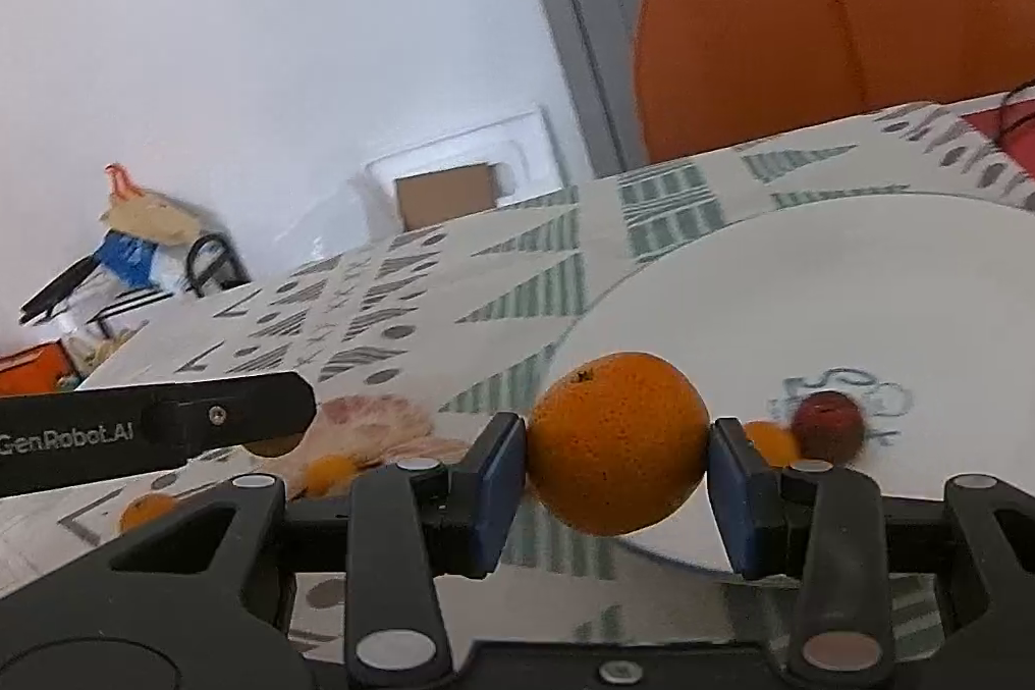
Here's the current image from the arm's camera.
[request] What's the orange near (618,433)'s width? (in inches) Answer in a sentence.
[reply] Edge to edge, the orange near (618,433) spans 1.3 inches.
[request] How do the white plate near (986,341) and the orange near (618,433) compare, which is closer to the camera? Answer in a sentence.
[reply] Of the white plate near (986,341) and the orange near (618,433), the shallower in depth is the orange.
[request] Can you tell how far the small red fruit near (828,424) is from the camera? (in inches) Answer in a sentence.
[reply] Relative to the camera, the small red fruit near (828,424) sits at a depth of 8.9 inches.
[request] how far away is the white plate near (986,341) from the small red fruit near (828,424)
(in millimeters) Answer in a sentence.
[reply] The small red fruit near (828,424) and the white plate near (986,341) are 75 millimeters apart.
